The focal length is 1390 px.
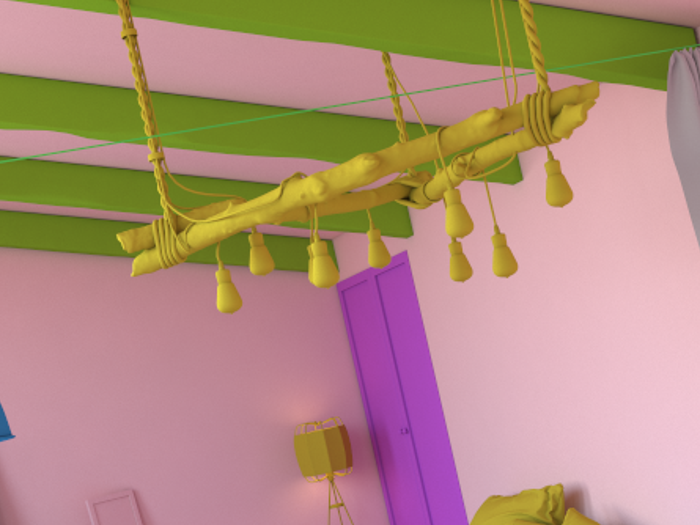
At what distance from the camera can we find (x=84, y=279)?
11.2 metres

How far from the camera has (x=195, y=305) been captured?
1144cm

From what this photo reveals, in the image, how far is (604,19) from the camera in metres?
6.41

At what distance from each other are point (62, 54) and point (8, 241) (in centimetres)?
401

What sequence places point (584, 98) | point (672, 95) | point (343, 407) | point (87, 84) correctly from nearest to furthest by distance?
point (584, 98) < point (672, 95) < point (87, 84) < point (343, 407)

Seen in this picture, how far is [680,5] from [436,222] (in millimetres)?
3621

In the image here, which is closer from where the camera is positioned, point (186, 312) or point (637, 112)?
point (637, 112)

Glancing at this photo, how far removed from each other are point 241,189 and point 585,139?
2.93 metres

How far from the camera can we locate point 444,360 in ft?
32.8

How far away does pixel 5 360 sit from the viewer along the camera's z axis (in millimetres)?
10880

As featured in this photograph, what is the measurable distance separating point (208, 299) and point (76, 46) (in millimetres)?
4625

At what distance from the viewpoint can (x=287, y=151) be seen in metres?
7.96

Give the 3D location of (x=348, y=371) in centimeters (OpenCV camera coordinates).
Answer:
(-1, 93, 1176)

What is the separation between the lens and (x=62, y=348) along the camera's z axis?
11.0 metres

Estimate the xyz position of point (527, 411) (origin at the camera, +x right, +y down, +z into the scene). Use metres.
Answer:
(1.14, 0.95, 8.88)

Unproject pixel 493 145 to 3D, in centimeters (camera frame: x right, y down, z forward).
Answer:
(55, -44, 538)

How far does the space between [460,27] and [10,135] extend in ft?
12.1

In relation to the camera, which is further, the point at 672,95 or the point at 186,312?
the point at 186,312

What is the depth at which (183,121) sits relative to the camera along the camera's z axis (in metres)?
7.79

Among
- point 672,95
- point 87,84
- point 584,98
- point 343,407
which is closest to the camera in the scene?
point 584,98

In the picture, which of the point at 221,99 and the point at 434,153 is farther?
the point at 221,99

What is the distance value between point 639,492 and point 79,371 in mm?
5032

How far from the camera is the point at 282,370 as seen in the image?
38.0 feet
